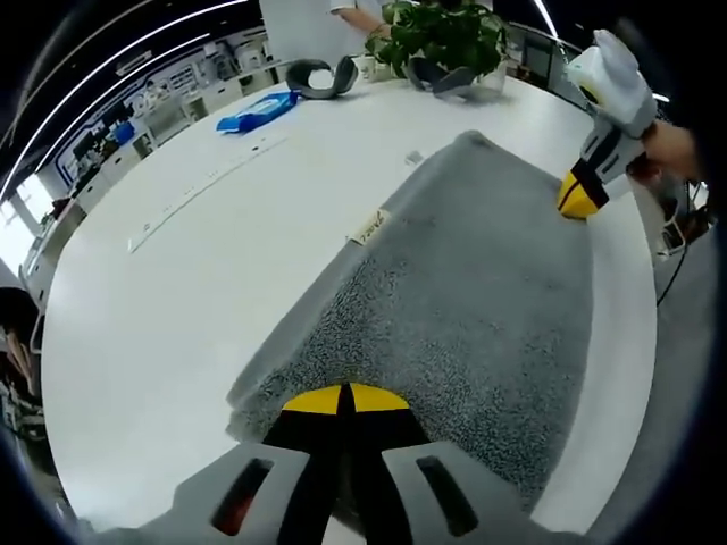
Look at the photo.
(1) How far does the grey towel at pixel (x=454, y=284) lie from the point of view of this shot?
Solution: 13.4 centimetres
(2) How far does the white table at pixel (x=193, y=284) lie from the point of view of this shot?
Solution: 17.6 centimetres
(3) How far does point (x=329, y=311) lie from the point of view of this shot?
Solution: 13.2 centimetres
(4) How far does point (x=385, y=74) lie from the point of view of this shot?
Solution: 48.4 centimetres
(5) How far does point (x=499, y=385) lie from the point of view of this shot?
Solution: 10.0 centimetres
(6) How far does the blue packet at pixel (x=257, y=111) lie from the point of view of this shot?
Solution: 37.1 centimetres
